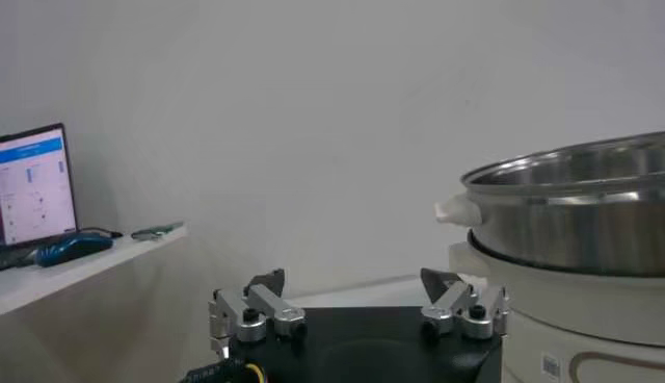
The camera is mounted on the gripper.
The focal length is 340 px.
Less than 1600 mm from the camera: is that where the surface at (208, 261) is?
yes

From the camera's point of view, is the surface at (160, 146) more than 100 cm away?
no

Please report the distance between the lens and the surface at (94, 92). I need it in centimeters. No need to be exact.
Depth: 78 cm.

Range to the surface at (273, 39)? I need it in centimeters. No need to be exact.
About 70 cm from the camera.

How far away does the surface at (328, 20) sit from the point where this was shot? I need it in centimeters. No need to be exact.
The depth is 67 cm.

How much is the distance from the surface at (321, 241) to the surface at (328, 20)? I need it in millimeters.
Looks like 448 mm.

